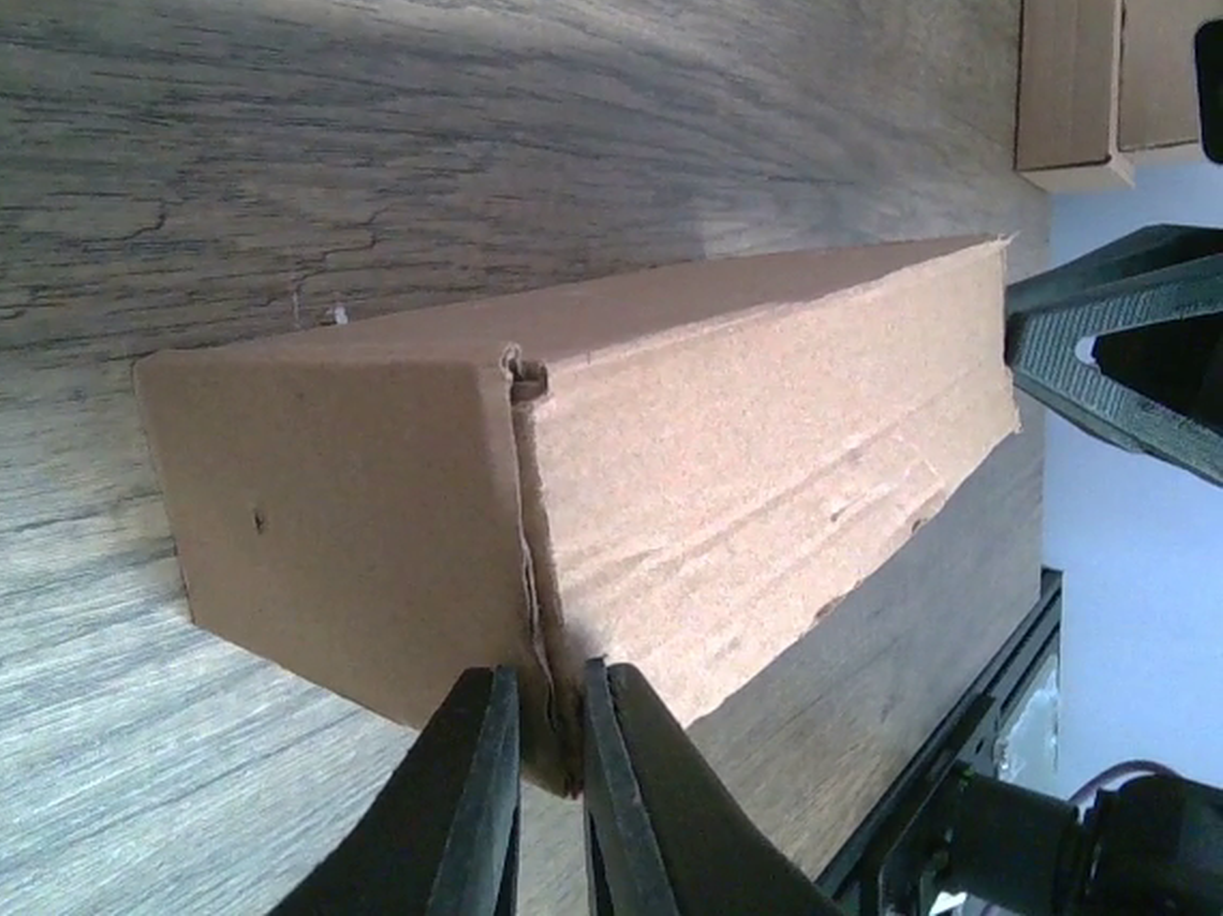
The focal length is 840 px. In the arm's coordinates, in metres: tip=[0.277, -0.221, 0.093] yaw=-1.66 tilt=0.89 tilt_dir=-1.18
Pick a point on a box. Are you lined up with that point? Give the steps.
Box: pixel (649, 470)
Where the gripper would land if lowered straight down: (550, 714)
Error right in the picture ≈ 0.012 m
Error up in the picture ≈ 0.027 m
Picture right, in the arm's axes = (cos(yaw), sin(yaw)) = (cos(-1.66), sin(-1.66)) = (-0.089, -0.996)
Picture up, in the arm's axes = (-sin(yaw), cos(yaw)) = (0.996, -0.089)
Move = error right · picture right + error up · picture up = 0.012 · (-0.089, -0.996) + 0.027 · (0.996, -0.089) = (0.026, -0.014) m
New position = tip + move = (0.277, -0.221) + (0.026, -0.014) = (0.303, -0.235) m
Distance to move = √(0.026² + (-0.014)²) = 0.030 m
Lined up (within 0.02 m)? 0.030 ≥ 0.02, so no
